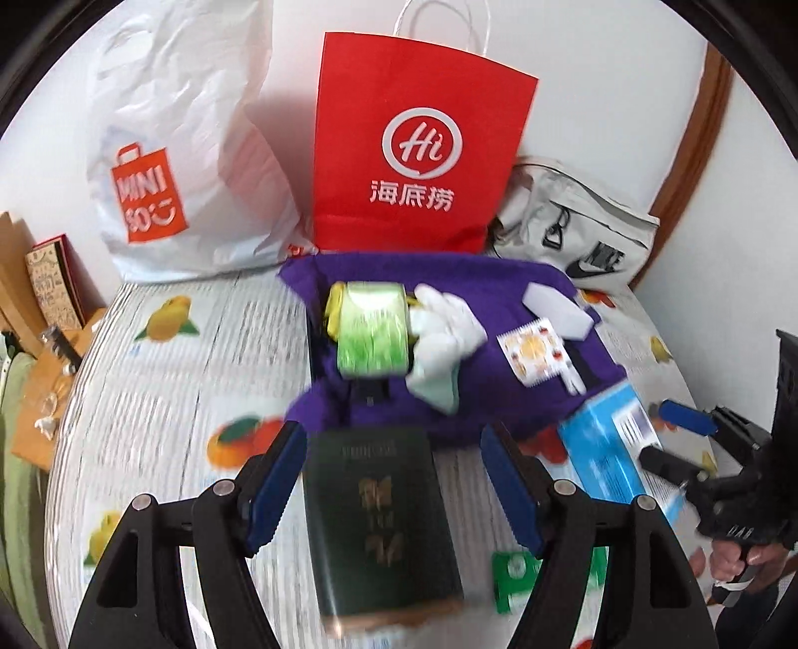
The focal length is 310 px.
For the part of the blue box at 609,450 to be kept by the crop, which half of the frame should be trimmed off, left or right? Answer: Left
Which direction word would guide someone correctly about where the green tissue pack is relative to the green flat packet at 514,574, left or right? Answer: Left
